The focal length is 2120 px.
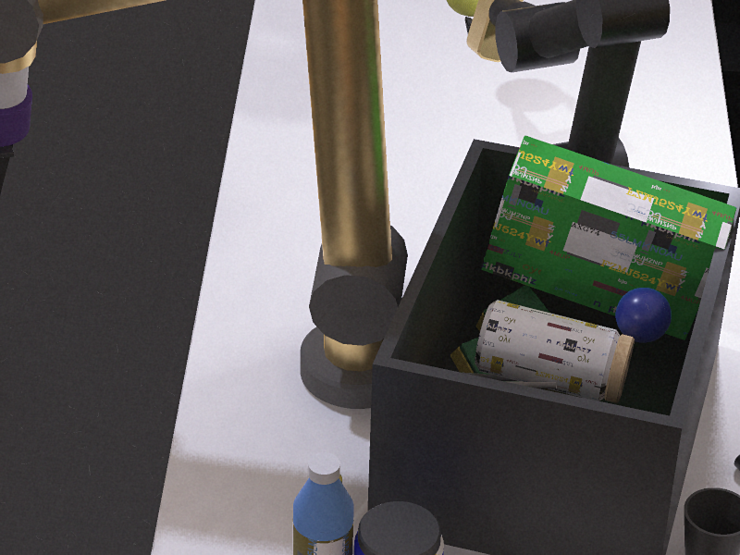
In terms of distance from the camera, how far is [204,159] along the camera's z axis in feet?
12.684

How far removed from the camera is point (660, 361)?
7.806 feet

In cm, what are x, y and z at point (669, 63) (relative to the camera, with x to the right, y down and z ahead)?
(40.7, -29.1, 287.4)

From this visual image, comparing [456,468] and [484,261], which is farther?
[484,261]

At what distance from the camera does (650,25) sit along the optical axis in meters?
2.228

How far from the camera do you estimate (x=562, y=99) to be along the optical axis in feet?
9.181

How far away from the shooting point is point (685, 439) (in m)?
2.088

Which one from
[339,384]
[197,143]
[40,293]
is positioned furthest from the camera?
[197,143]

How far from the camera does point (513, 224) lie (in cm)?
225.8

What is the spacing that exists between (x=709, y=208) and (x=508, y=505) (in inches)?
15.38

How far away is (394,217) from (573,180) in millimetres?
413

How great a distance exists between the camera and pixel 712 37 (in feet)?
9.612

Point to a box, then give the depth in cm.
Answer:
(604, 233), 222.4 cm

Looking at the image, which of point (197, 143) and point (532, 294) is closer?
point (532, 294)

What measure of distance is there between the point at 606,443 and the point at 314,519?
28.6 centimetres

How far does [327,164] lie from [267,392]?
31.0cm

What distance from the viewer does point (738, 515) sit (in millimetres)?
2110

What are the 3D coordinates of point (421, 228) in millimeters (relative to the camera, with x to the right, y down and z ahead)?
(62, -59, 2567)

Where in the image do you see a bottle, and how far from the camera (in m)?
(323,511), 1.982 m
